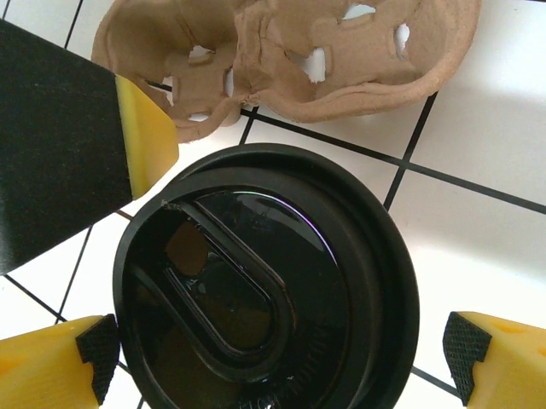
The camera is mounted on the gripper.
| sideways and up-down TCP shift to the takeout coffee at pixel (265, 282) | 4 millimeters to the left; 21 millimeters up |
